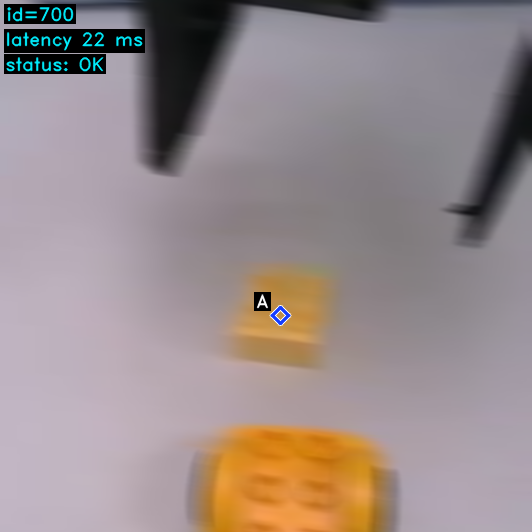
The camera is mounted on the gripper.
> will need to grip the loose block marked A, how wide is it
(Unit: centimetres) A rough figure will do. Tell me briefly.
To fit around the loose block marked A, the fingers should spread 3 centimetres.
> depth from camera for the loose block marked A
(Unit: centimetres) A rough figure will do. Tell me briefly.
In camera coordinates, the loose block marked A has a depth of 25 centimetres.
